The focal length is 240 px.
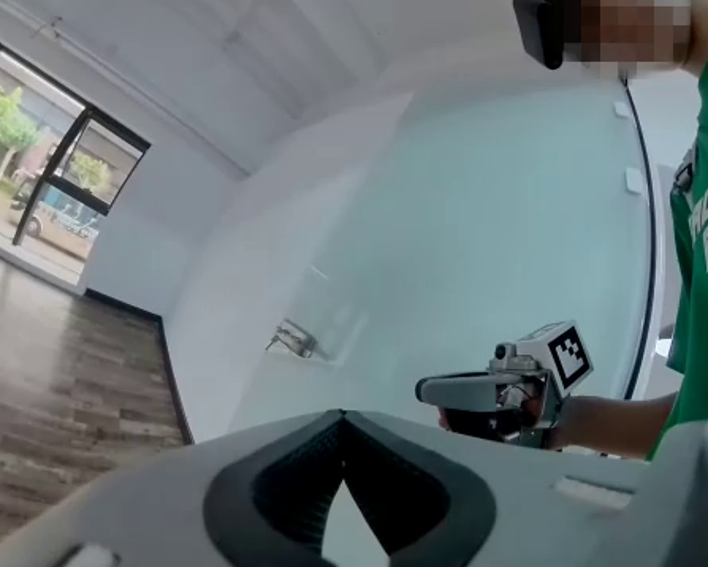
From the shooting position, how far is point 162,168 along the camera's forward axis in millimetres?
2048

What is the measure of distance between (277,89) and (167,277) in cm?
267.6

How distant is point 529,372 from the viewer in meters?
0.203

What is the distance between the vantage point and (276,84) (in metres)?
2.471

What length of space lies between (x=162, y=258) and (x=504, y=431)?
310.7 centimetres

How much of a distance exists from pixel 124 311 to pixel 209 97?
2.588m

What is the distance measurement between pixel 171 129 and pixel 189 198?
826 mm

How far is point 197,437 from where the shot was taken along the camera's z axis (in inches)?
39.85

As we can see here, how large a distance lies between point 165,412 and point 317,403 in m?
1.429

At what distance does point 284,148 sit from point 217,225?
1081 mm

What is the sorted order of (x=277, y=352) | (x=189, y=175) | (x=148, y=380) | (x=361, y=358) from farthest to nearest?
(x=189, y=175)
(x=148, y=380)
(x=277, y=352)
(x=361, y=358)

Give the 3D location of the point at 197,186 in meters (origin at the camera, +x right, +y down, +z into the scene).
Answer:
(-1.766, -1.131, 2.334)

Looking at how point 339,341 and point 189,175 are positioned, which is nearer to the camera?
point 339,341

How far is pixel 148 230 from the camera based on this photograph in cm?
208.7

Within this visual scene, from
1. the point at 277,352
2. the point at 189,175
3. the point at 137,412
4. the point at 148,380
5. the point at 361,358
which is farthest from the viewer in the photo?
the point at 189,175

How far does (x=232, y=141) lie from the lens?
2379 millimetres

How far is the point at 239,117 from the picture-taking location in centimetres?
235.2

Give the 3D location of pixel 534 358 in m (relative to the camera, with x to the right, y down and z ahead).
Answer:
(0.192, 0.077, 0.213)

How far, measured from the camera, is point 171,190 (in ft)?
7.115

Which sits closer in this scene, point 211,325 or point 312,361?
point 312,361

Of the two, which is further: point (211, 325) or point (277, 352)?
point (211, 325)

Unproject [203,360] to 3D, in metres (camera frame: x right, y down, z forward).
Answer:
(-0.922, 0.465, 1.274)

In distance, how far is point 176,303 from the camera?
7.279 feet
